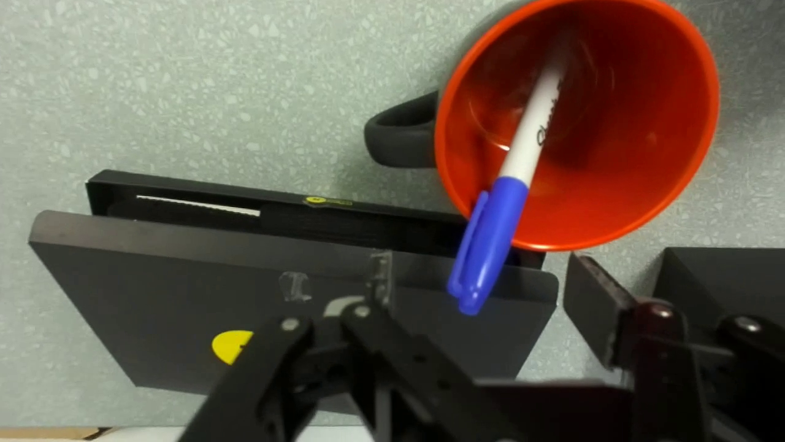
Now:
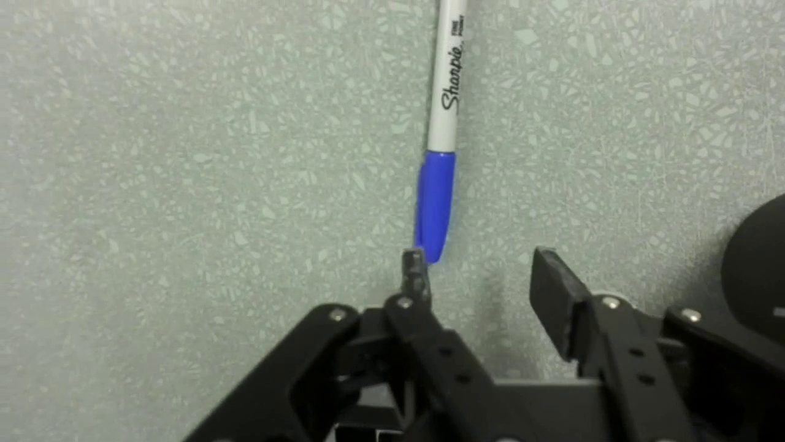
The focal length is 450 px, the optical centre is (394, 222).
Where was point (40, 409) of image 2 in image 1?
out of view
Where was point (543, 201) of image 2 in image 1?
out of view
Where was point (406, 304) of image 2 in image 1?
on the gripper
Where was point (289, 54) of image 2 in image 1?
out of view
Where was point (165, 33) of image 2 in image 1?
out of view
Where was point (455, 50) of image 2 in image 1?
out of view
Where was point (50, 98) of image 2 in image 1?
out of view
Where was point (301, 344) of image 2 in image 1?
on the gripper
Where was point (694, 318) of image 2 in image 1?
on the gripper
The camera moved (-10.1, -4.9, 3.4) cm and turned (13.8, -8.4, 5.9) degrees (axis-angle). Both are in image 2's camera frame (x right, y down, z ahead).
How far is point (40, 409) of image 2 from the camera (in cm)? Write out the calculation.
Same point in image 1: out of view, so can't triangulate
Depth ≈ 29.5 cm
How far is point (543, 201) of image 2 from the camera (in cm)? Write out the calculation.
Same point in image 1: out of view, so can't triangulate
Depth ≈ 20.3 cm
